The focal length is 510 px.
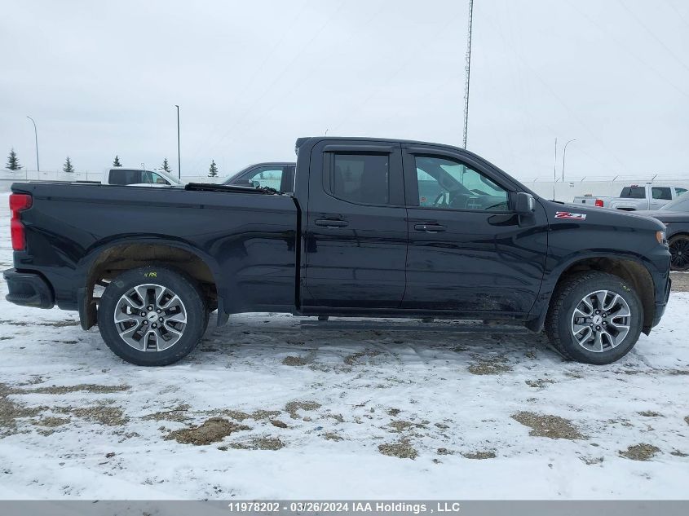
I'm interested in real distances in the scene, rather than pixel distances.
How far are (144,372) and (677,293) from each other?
786 centimetres

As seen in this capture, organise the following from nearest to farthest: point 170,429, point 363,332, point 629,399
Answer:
point 170,429 < point 629,399 < point 363,332

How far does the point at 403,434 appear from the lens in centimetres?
315

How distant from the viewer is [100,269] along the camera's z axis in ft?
14.5

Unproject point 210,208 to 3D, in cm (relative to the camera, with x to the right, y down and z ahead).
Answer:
(-111, -41, 422)

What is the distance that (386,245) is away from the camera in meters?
4.32

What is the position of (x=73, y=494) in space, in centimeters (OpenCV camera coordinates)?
(-131, 114, 246)

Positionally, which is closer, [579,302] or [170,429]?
[170,429]

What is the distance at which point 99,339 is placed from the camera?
502 cm

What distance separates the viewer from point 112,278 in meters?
4.62

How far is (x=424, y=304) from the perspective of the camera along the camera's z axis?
4.44 m

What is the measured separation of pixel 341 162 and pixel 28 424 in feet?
9.85

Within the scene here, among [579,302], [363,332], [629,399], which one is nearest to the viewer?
[629,399]

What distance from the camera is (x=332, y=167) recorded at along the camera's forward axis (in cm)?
446

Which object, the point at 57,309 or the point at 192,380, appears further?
the point at 57,309

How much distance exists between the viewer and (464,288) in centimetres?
441

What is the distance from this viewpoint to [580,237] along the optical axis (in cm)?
448

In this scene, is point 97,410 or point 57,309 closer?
point 97,410

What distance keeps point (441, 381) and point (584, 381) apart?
120 centimetres

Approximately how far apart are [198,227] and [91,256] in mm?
906

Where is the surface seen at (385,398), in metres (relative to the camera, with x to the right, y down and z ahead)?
(0.30, 1.02, 3.70)

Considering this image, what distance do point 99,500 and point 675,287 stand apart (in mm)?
9203

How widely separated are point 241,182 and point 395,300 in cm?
658
